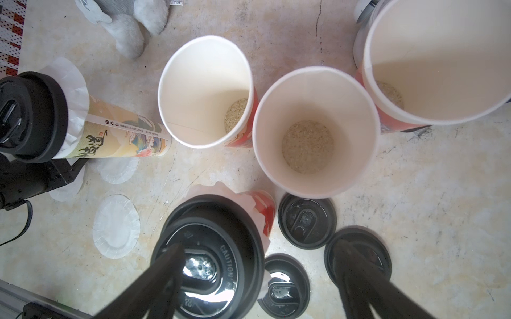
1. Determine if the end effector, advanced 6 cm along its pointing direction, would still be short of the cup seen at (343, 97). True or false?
True
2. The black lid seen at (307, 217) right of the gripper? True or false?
True
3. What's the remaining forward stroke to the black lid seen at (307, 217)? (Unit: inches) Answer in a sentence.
The forward offset of the black lid seen at (307, 217) from the gripper's fingertips along the gripper's pointing direction is 5.6 in.
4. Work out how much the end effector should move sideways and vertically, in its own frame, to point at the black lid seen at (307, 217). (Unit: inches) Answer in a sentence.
To line the gripper up with the black lid seen at (307, 217) in its own frame, it should move 2.9 in right and 4.3 in down.
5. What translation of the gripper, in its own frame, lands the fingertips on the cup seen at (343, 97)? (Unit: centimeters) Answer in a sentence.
The fingertips will meet the cup seen at (343, 97) after a gripper-frame move of 6.4 cm right, 6.5 cm up and 7.8 cm forward.
